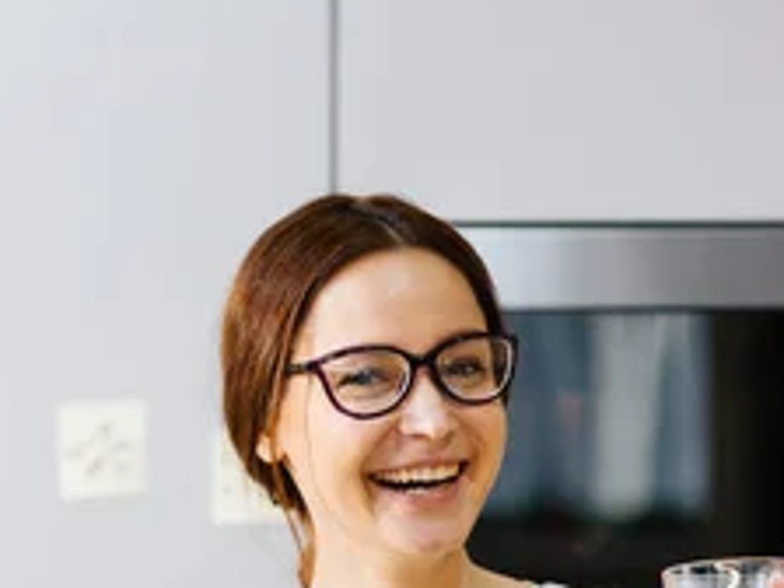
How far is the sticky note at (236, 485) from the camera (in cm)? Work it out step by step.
Edges: (216, 434), (277, 522)
True span ≈ 9.0 cm
Span in pixels = √((277 − 216)² + (522 − 434)²) = 107 px
Focal length ≈ 4430 px
Distance from the camera = focal length × true span ÷ span in pixels = 4430 × 9.0 ÷ 107 = 372.6 cm
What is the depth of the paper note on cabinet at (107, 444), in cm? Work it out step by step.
Edges: (103, 400), (103, 500)
True span ≈ 8.6 cm
Span in pixels = 500 − 400 = 100 px
Distance from the camera = focal length × true span ÷ span in pixels = 4430 × 8.6 ÷ 100 = 381.0 cm
